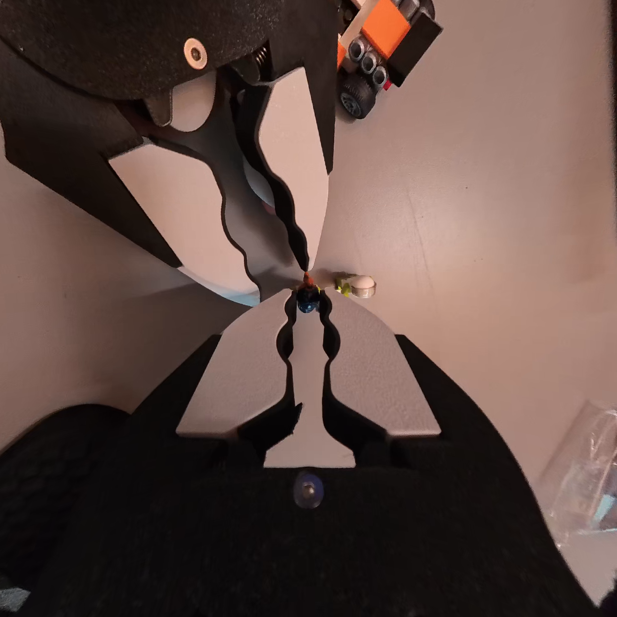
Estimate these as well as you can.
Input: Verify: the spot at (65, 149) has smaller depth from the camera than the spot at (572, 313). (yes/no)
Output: Yes.
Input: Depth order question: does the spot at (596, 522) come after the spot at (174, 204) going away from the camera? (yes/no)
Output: Yes.
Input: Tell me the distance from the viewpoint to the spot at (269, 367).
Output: Looks like 3.2 inches.
